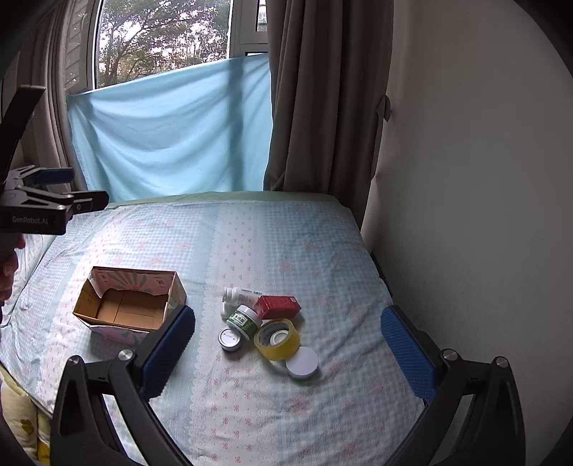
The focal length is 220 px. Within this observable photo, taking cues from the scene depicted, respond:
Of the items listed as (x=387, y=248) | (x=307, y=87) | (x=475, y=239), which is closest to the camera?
(x=475, y=239)

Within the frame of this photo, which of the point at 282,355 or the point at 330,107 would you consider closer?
the point at 282,355

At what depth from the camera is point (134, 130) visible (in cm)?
85.0

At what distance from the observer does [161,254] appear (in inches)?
25.95

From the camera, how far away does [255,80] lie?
800mm

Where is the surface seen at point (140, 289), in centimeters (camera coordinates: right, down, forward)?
(-42.6, 12.7, 52.7)

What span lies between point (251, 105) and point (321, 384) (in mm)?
1102

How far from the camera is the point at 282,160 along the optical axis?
2.939 feet

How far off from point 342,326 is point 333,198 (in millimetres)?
628

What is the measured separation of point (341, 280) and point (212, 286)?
14.55 inches

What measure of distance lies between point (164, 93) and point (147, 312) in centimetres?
99.3

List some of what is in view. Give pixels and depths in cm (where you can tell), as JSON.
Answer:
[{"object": "blue cloth", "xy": [172, 133], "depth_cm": 91.4}, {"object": "small round tin", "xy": [231, 339], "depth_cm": 45.3}, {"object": "white lid", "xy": [302, 362], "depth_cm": 41.3}, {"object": "pillow", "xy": [22, 416]}, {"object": "green-labelled jar", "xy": [245, 319], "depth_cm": 46.5}, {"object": "yellow tape roll", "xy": [278, 339], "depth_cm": 45.5}]

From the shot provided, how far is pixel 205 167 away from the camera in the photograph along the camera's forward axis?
42.28 inches

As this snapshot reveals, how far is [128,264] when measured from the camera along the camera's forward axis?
61.3 cm

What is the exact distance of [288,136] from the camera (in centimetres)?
80.9

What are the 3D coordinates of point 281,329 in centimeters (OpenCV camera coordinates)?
(-1.2, 18.9, 47.3)

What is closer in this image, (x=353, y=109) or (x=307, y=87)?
(x=307, y=87)

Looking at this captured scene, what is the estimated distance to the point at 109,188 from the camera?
3.416 feet
